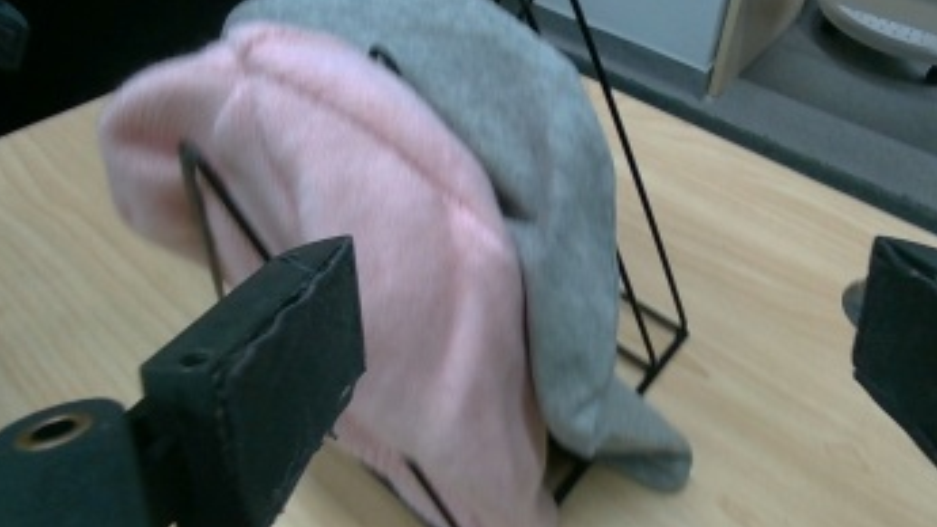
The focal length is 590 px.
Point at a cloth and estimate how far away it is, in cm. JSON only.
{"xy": [338, 158], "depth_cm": 15.1}
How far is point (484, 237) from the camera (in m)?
0.169
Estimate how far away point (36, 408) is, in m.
0.285
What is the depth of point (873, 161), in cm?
135.4
